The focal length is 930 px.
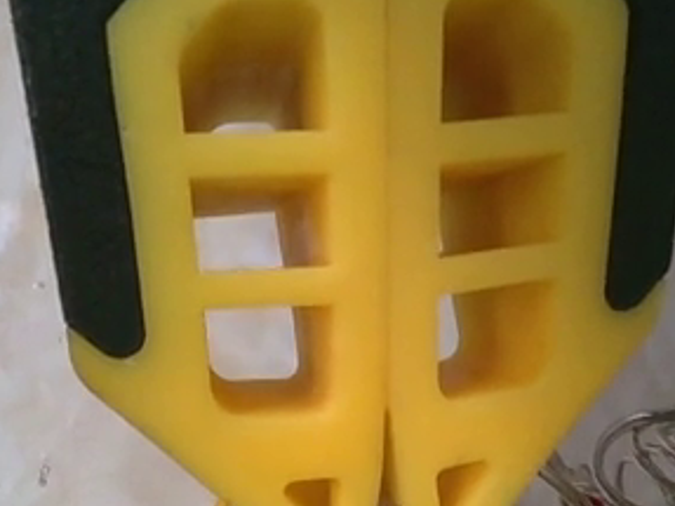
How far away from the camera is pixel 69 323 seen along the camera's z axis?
73mm

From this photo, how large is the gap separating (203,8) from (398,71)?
15 millimetres

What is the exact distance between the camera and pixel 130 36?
0.219 ft

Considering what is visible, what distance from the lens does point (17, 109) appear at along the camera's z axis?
0.895 feet

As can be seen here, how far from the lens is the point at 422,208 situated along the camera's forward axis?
7.4 cm

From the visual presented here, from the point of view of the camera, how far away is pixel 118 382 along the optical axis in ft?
0.245

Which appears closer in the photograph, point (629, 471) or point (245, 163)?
point (245, 163)

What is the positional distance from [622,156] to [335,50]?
0.026 meters

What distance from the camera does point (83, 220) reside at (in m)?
0.070

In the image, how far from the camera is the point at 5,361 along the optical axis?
0.246 meters

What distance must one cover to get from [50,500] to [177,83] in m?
0.193

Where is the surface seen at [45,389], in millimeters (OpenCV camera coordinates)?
(-76, 36, 245)

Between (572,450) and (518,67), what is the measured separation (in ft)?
0.644

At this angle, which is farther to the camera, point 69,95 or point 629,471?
point 629,471

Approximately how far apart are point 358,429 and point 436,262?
0.053 feet

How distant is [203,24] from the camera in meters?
0.068

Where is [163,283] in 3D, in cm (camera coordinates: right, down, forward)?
(-1.3, 0.2, 7.3)

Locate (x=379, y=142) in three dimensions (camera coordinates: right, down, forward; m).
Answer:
(0.003, -0.008, 0.072)

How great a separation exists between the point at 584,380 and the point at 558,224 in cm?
1.5

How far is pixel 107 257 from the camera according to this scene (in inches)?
2.81
